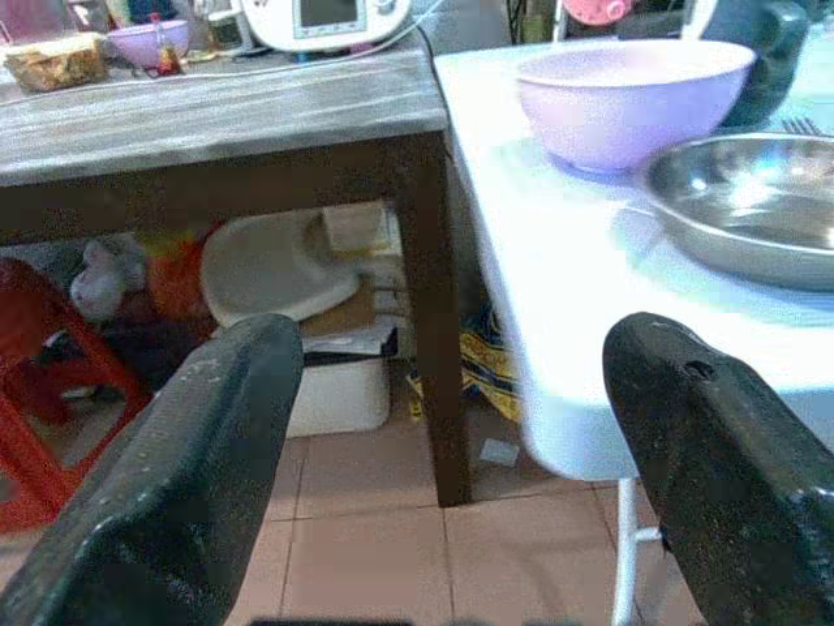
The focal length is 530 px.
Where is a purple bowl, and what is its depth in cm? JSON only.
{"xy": [632, 98], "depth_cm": 29.2}
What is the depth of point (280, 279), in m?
1.025
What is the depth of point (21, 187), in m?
0.535
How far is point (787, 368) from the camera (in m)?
0.187
